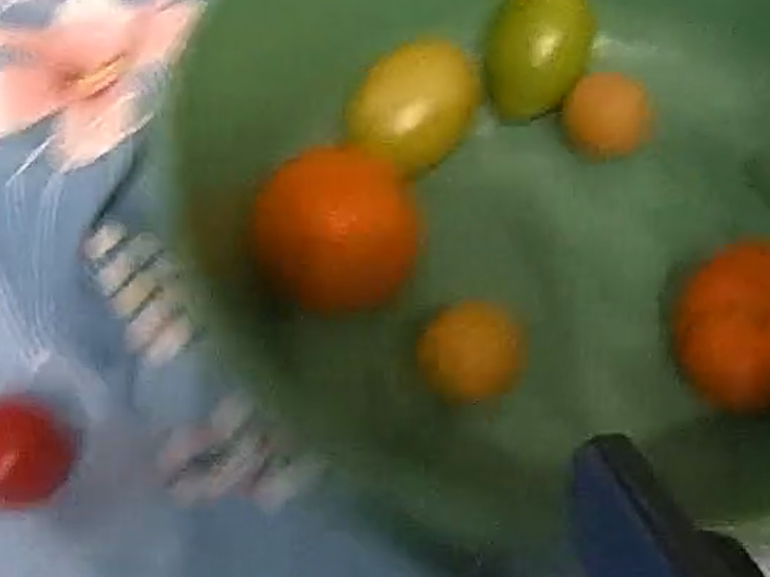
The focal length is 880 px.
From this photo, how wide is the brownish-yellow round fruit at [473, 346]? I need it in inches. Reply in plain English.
Somewhere near 1 inch.
